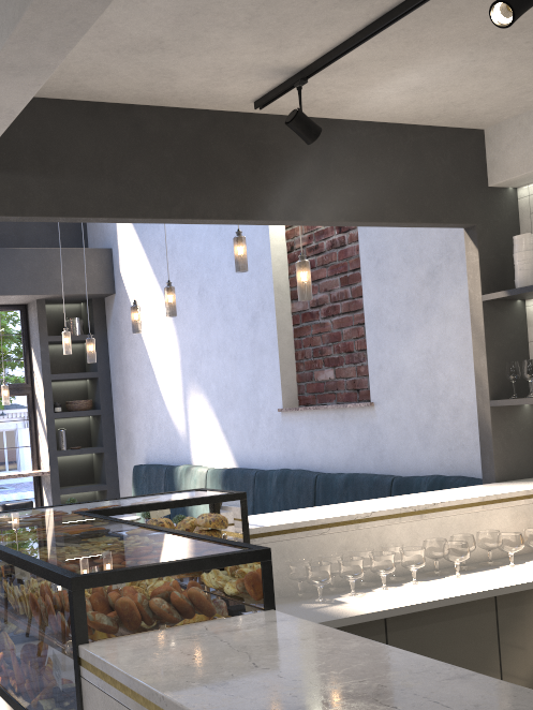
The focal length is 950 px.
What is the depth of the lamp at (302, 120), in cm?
393.8
